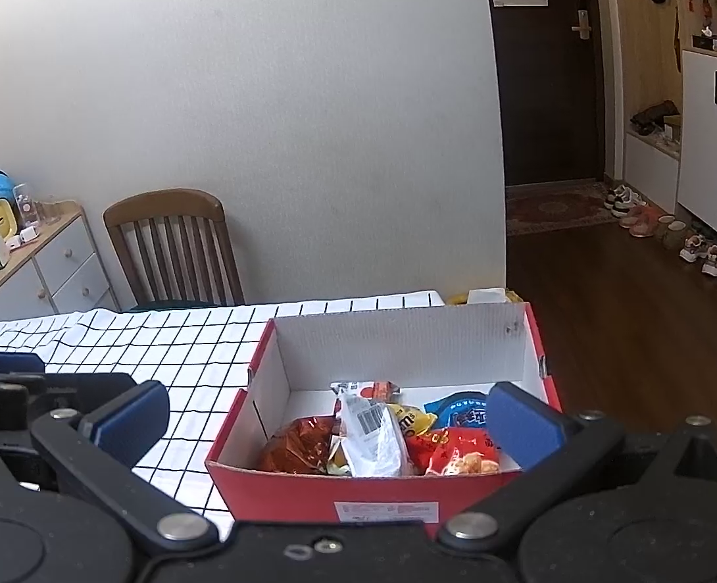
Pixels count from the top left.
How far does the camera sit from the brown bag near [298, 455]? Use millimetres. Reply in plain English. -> The image puts the brown bag near [298, 455] at a depth of 397 millimetres.
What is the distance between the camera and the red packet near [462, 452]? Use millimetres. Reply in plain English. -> The camera is separated from the red packet near [462, 452] by 385 millimetres.
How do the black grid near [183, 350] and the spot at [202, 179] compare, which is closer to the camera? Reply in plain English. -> Comparing how far the black grid near [183, 350] and the spot at [202, 179] are from the camera, the nearer is the black grid near [183, 350].
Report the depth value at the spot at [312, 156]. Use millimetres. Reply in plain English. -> From the viewpoint of this photo, the spot at [312, 156] is 1290 millimetres away.
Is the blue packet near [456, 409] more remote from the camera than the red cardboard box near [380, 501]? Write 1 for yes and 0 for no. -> 1
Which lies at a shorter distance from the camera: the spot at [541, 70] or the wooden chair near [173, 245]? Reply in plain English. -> Between the spot at [541, 70] and the wooden chair near [173, 245], the one closer to the camera is the wooden chair near [173, 245].
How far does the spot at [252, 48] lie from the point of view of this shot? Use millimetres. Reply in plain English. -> The image puts the spot at [252, 48] at a depth of 1139 millimetres.
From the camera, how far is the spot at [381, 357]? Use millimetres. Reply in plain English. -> The spot at [381, 357] lies at roughly 531 millimetres from the camera.
